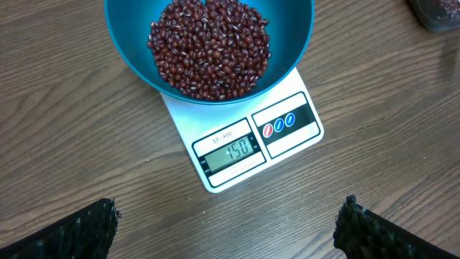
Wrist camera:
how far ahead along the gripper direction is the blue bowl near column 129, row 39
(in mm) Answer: 144
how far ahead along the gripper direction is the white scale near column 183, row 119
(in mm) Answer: 162
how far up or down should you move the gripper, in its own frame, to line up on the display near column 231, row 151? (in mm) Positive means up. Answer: -63
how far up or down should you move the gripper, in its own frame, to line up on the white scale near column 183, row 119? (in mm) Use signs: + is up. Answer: -28
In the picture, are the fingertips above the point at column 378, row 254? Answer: yes
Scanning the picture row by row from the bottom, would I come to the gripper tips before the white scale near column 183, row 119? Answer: yes
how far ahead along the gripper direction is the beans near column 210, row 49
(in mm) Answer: 164
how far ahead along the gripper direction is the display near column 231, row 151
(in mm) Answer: 153
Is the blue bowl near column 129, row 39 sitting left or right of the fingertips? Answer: left
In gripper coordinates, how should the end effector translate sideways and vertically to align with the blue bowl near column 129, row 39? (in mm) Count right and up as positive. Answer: (-87, 54)
